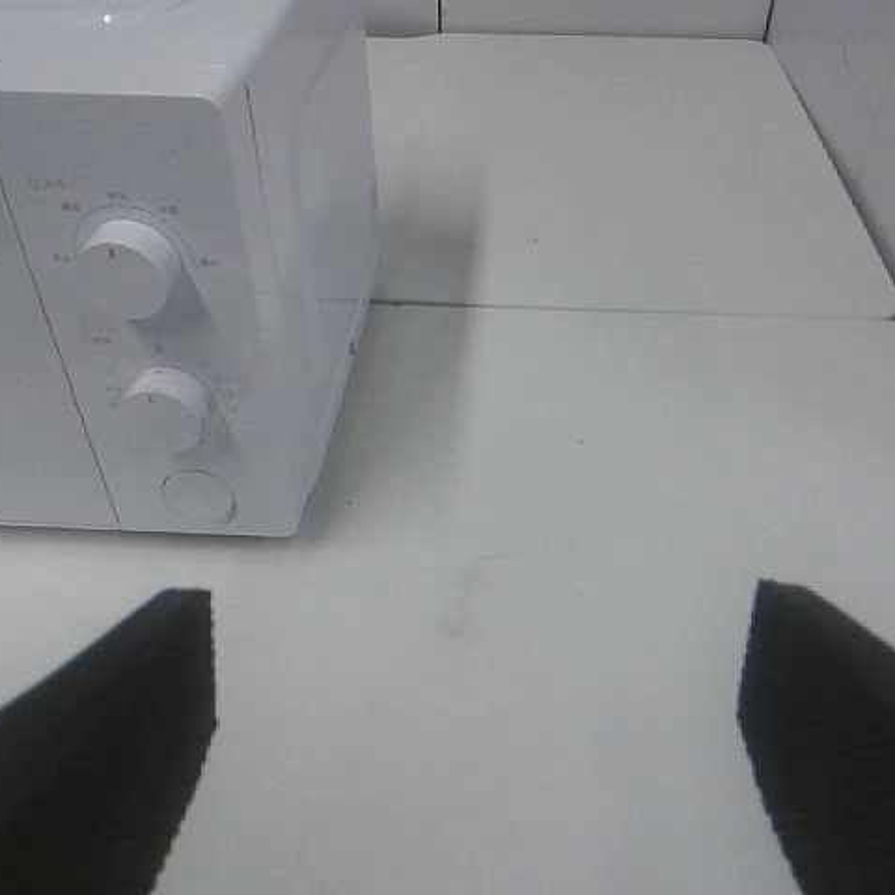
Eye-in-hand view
The microwave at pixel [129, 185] relative to the end effector axis, up/down, as seen from the wrist camera?
25 millimeters up.
Am I, at my fingertips, closer than 480 millimeters to the round button at pixel [129, 265]?
Yes.
How far forward along the tool axis does the microwave sit relative to the gripper's fingertips?
Approx. 269 millimeters.
Is the microwave located on the left relative to the gripper in this image?
Yes.
